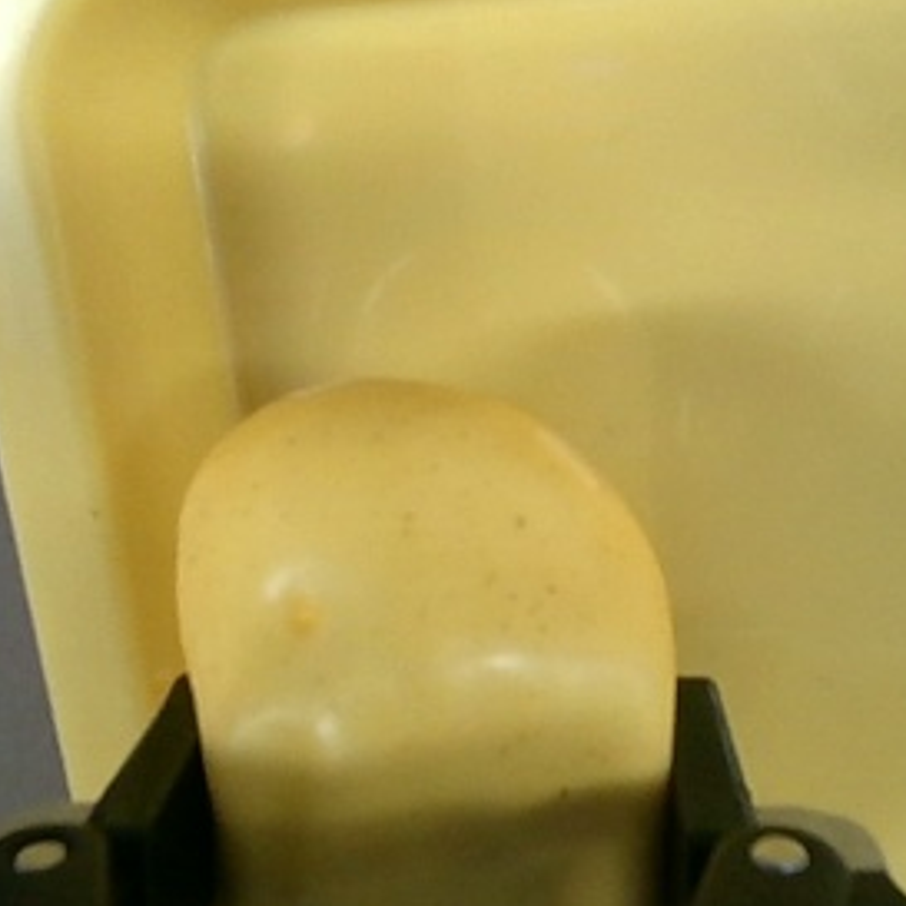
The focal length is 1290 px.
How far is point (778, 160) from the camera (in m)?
0.190
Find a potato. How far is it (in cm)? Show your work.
Pixel: (426, 715)
Opposite edges: (200, 738), (675, 738)
Size in pixels = 675 - 200 = 475 px
Real size ≈ 4.7 cm
Depth = focal length · real size / size in pixels = 1290 · 4.7 / 475 = 12.8 cm
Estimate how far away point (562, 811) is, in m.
0.122
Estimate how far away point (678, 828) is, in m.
0.127
